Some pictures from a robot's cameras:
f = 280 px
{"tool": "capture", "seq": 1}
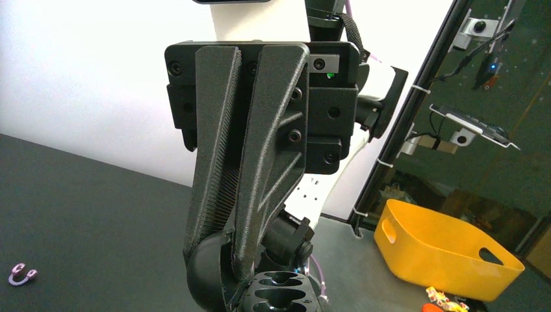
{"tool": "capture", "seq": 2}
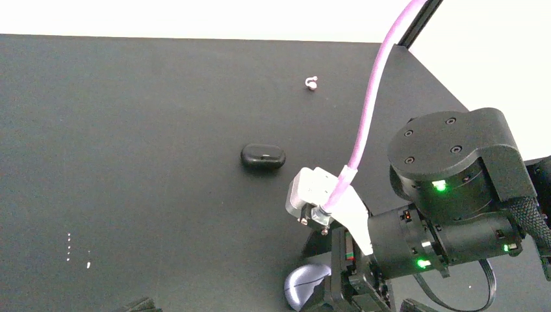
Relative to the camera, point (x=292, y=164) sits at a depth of 439 millimeters.
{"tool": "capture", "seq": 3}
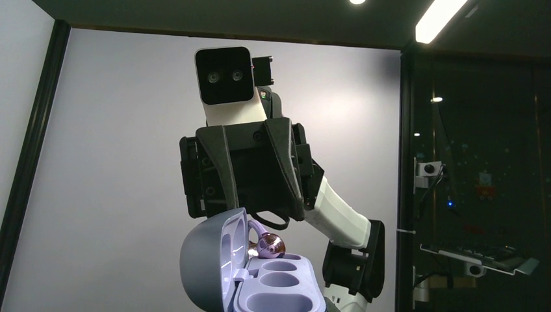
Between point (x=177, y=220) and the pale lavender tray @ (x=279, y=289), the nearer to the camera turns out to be the pale lavender tray @ (x=279, y=289).
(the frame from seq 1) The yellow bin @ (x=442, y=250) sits 594 millimeters from the camera.
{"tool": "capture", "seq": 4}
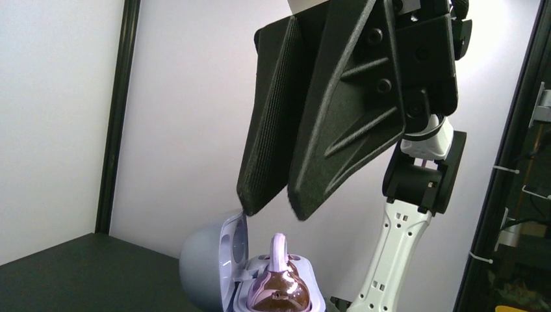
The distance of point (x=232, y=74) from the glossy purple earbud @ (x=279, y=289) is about 729 millimeters.
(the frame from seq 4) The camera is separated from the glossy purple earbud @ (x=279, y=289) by 75 millimeters.
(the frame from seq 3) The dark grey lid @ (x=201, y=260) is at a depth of 79 millimeters.
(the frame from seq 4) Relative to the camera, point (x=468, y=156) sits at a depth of 634 millimeters.
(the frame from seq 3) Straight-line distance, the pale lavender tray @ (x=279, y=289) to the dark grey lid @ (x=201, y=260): 24 millimeters.
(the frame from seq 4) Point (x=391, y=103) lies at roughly 125 millimeters from the camera.
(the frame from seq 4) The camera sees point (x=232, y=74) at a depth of 747 millimeters.
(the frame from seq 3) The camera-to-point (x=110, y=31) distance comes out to 833 millimeters.
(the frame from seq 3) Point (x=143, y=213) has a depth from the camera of 730 millimeters.
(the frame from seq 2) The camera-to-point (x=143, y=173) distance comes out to 361 millimeters.
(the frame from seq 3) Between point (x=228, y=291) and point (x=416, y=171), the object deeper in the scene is point (x=416, y=171).
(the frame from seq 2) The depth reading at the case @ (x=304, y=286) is 308 millimeters.
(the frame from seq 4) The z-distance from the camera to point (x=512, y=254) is 614 millimeters.
